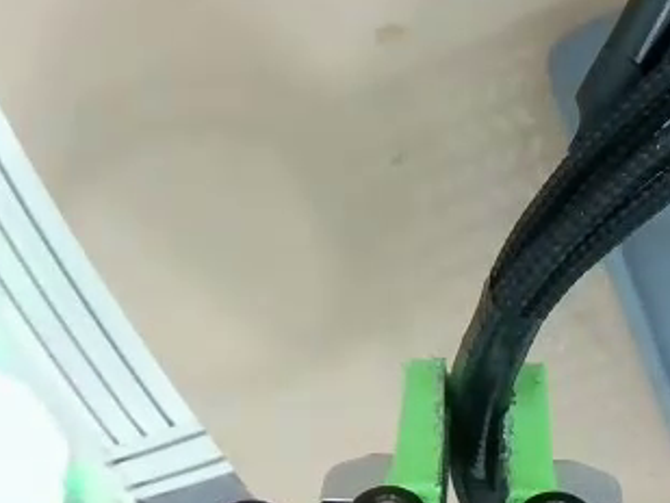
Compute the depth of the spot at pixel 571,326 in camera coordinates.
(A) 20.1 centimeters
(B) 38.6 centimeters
(B)
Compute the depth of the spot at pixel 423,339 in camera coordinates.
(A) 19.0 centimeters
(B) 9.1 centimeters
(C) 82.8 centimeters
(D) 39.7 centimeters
(D)
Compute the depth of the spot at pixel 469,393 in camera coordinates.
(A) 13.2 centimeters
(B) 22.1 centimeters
(A)
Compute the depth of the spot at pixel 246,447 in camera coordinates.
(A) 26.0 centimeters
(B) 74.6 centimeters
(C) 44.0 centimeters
(C)
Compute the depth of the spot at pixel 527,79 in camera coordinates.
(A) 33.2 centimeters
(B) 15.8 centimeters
(A)
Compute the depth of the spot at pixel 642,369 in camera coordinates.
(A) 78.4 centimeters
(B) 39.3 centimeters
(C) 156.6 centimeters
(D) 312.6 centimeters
(B)
